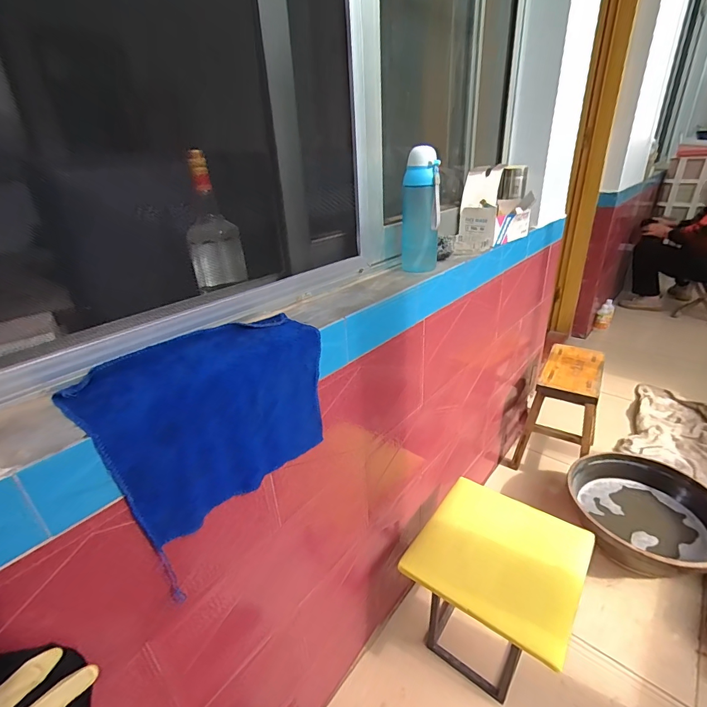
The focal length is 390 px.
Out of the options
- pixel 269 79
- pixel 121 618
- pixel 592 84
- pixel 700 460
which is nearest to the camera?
pixel 121 618

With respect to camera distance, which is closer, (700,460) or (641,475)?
(641,475)

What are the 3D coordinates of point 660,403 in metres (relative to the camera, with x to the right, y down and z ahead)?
(1.296, 0.211, 1.642)

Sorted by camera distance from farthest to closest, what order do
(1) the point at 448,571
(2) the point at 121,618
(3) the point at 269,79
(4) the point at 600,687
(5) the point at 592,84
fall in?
(5) the point at 592,84
(4) the point at 600,687
(1) the point at 448,571
(3) the point at 269,79
(2) the point at 121,618

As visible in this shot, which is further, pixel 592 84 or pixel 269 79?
pixel 592 84

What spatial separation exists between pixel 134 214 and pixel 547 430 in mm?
1305

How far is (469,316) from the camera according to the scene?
2.968ft

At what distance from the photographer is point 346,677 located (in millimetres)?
853

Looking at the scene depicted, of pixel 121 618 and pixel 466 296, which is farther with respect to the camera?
pixel 466 296

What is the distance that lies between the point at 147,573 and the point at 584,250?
2355 millimetres

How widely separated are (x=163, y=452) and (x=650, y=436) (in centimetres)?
167.5

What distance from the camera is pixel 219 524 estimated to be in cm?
47.9

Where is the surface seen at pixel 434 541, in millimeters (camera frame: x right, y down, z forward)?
(165, 381, 791)

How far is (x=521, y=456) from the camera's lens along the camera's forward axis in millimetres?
1356

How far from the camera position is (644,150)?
215.9 centimetres

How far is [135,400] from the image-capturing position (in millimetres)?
390

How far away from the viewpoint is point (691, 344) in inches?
85.28

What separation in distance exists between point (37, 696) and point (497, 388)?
1.15m

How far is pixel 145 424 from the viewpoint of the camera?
378 millimetres

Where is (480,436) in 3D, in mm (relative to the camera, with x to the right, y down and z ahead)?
(392, 256, 1203)

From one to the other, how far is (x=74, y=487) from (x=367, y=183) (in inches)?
23.87

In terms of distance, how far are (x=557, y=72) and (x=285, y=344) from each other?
1.03 meters

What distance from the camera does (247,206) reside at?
25.08 inches
